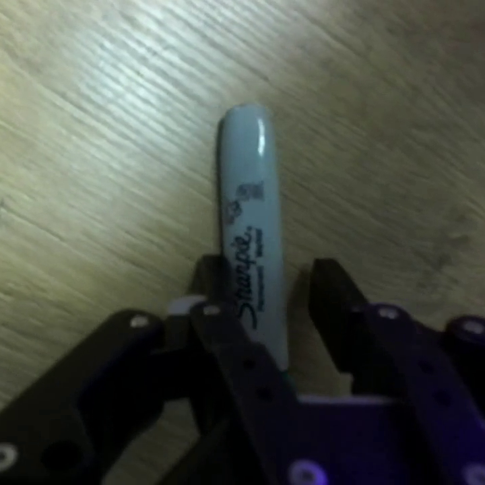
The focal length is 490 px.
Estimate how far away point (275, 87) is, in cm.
17.3
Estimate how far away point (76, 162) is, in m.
0.17
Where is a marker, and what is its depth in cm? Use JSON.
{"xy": [250, 175], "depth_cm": 15.9}
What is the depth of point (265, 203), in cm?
15.9
